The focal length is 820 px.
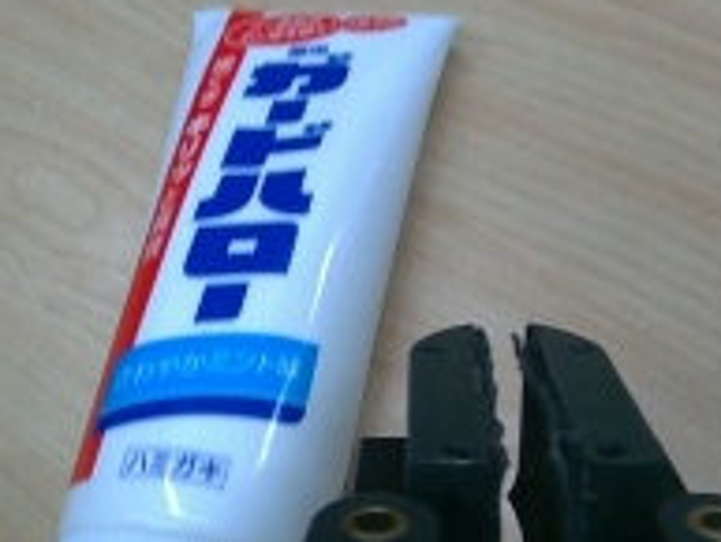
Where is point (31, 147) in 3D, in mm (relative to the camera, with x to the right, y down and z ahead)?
(-74, -28, 195)

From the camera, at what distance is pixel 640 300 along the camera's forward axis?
0.158m

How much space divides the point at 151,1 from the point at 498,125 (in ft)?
0.312

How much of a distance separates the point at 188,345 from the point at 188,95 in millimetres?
62

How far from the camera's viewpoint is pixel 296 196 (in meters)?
0.146

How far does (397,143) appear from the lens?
0.161 metres

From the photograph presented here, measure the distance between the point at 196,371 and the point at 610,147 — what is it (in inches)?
4.06

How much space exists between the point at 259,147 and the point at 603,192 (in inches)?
2.85

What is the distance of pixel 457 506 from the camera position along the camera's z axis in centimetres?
7.3

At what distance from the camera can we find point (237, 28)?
185 millimetres

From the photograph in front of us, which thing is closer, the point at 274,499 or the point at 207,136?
the point at 274,499

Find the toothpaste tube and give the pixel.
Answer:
(211, 308)

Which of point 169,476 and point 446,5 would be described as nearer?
point 169,476

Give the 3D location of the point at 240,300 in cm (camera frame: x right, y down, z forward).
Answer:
(-1.9, 0.5, 13.5)

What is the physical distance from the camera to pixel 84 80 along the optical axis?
0.204 meters

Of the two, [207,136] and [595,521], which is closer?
[595,521]

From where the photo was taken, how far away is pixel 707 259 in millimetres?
161

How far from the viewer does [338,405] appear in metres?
0.132
